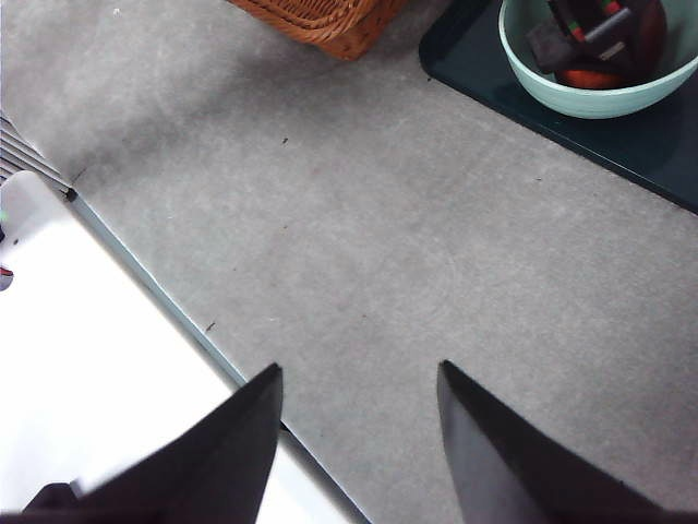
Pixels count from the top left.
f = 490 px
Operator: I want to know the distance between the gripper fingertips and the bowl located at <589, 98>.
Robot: ~22.8 cm
